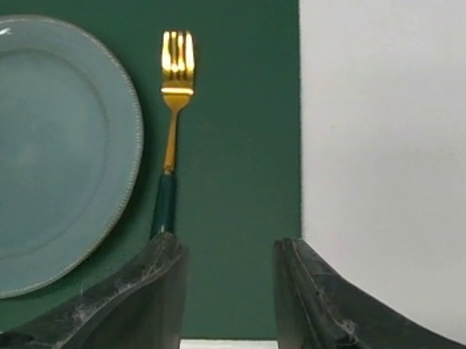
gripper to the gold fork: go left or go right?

left

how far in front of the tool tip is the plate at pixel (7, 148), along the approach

0.200m

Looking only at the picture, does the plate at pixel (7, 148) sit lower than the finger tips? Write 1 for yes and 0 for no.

0

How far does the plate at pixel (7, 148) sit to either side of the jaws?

0.178m left

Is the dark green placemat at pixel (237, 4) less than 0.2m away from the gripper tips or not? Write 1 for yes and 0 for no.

0

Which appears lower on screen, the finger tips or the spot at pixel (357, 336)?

the spot at pixel (357, 336)

